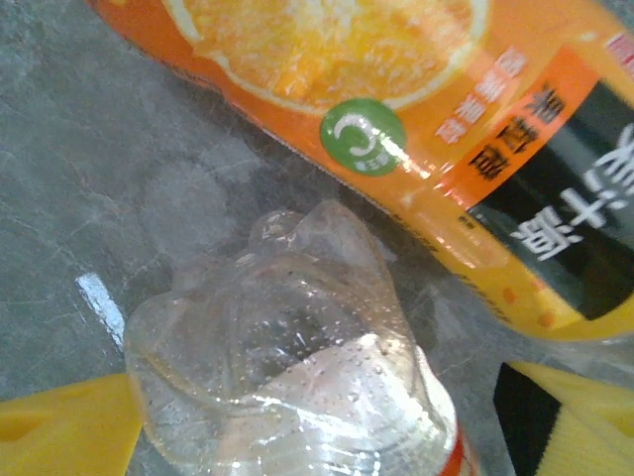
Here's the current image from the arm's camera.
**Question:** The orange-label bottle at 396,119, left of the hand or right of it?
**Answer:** It's right for the orange-label bottle at 396,119.

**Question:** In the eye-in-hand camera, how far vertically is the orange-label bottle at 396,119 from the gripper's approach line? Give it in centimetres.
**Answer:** Just 6.2 cm up.

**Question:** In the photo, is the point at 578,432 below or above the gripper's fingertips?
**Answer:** The point at 578,432 appears below the gripper's fingertips in the photo.

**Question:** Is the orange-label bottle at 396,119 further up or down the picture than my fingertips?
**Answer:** In the picture, the orange-label bottle at 396,119 appears further up.

